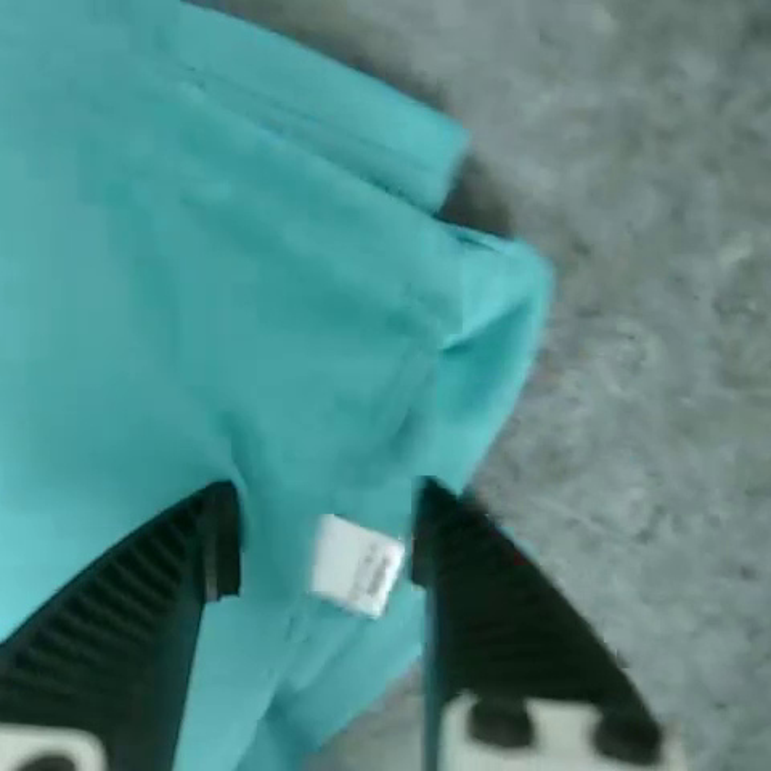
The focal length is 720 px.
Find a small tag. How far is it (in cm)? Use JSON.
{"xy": [358, 561], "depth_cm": 13.4}
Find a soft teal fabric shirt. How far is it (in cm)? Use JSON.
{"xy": [130, 236], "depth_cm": 12.7}
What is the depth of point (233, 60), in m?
0.121
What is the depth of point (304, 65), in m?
0.121
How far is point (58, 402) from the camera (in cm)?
13.4
